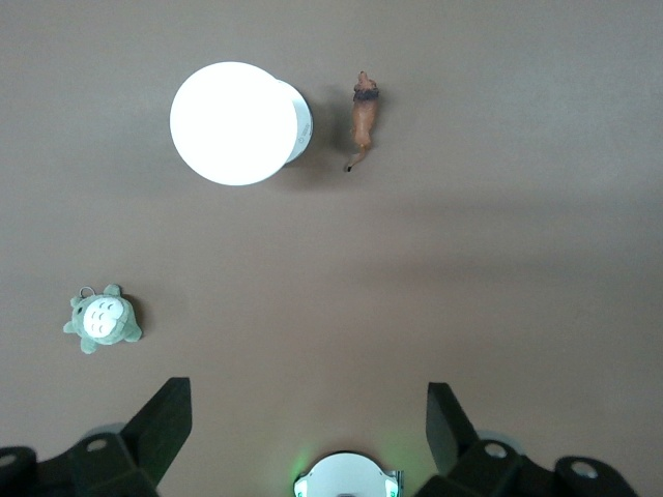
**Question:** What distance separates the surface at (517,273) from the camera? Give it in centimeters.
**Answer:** 63.9cm

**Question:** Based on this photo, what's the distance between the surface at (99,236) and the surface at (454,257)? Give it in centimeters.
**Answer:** 55.8cm

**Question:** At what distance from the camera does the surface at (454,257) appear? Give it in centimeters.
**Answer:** 63.3cm

